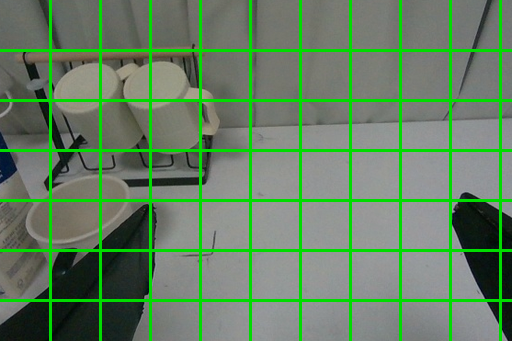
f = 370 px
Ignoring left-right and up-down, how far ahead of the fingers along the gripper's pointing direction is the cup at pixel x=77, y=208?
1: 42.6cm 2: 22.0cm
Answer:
2
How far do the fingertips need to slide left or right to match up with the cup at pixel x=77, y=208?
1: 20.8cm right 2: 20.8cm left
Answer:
2
